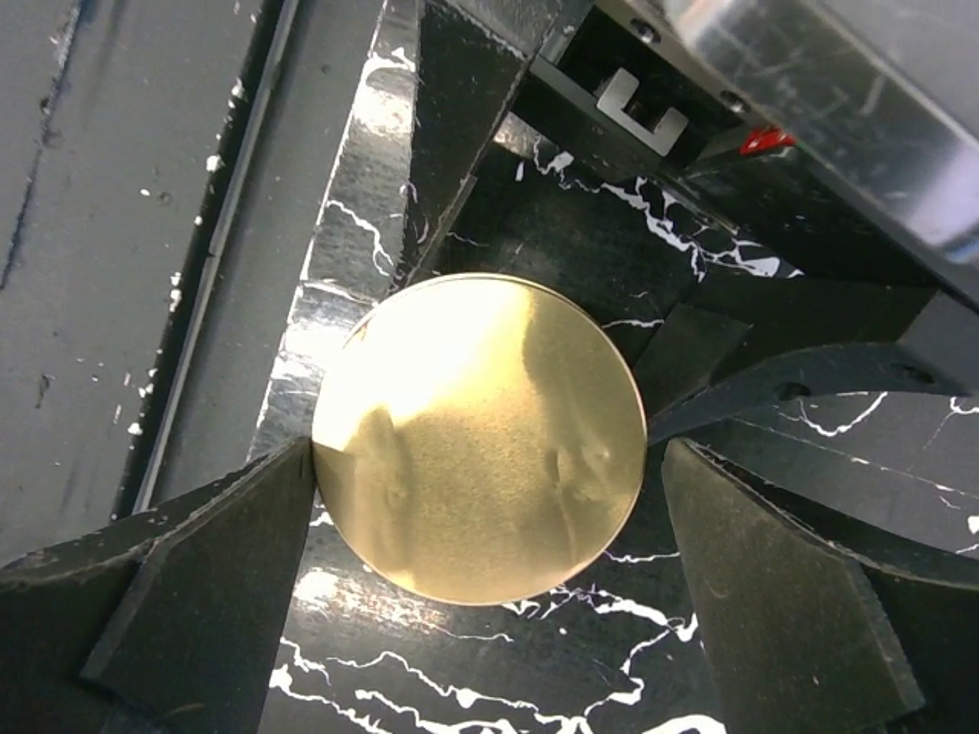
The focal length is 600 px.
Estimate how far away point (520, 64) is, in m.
0.093
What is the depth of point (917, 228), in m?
0.056
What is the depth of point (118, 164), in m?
0.212
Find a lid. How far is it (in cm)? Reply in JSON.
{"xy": [478, 436], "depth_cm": 14.0}
